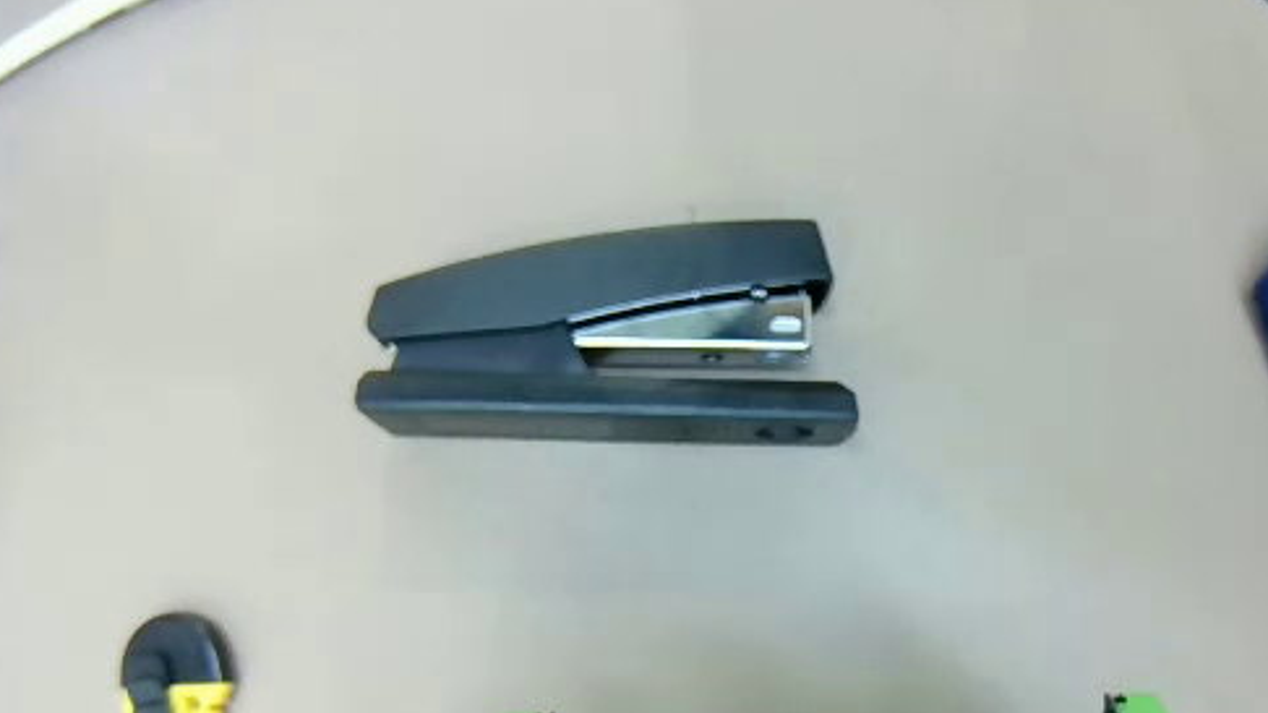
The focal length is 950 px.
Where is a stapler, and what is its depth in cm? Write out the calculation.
Pixel: (541, 338)
Edge pixels: (371, 331), (810, 331)
Apparent size = 810 - 371 = 439 px
Actual size: about 10.8 cm
Distance = focal length * actual size / apparent size = 950 * 10.8 / 439 = 23.4 cm
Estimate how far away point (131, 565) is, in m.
0.228
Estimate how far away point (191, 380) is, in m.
0.235
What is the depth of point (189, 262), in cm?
23.8
